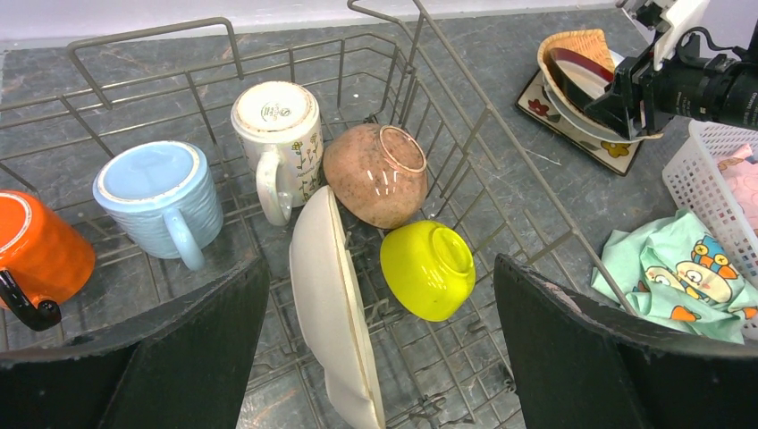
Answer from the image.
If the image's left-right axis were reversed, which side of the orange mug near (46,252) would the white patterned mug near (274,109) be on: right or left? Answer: Left.
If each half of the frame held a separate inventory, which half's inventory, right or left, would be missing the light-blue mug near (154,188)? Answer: Right.
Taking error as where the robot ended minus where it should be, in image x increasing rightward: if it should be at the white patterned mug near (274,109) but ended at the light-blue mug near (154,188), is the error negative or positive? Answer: Negative.
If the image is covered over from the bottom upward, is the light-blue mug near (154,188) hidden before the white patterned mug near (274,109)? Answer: Yes.
